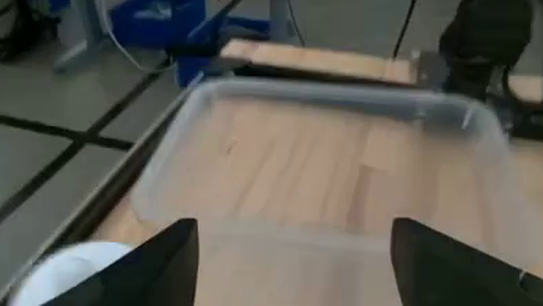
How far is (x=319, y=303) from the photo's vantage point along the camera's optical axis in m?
0.393

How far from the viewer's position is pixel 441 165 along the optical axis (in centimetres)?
55.3

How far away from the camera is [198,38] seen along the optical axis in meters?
2.460

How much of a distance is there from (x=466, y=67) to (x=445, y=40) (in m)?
0.043

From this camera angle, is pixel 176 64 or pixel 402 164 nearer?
pixel 402 164

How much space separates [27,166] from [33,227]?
39.3 centimetres

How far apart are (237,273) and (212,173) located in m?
0.162

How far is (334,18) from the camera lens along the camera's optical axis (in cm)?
306.2

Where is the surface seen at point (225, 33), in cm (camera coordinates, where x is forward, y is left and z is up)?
(247.5, 25.8, 65.4)

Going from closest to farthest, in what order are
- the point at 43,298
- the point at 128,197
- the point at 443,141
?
1. the point at 43,298
2. the point at 128,197
3. the point at 443,141

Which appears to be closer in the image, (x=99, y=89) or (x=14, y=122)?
(x=14, y=122)

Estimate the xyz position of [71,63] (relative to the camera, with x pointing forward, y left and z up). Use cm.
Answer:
(256.7, 116.3, 52.2)

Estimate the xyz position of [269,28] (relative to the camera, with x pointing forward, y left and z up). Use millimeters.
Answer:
(2430, 14, 670)

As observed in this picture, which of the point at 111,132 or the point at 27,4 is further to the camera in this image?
the point at 27,4

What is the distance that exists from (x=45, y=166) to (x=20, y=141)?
26.6cm

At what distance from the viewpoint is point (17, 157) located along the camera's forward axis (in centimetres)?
190.6

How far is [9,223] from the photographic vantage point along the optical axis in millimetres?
1591

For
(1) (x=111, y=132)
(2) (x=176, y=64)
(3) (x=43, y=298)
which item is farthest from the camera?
(2) (x=176, y=64)

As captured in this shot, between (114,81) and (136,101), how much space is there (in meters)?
0.285

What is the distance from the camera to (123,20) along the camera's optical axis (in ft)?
8.763

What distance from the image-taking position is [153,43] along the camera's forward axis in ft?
8.766

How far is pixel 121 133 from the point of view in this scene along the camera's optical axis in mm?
2057

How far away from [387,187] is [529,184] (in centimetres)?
16.7
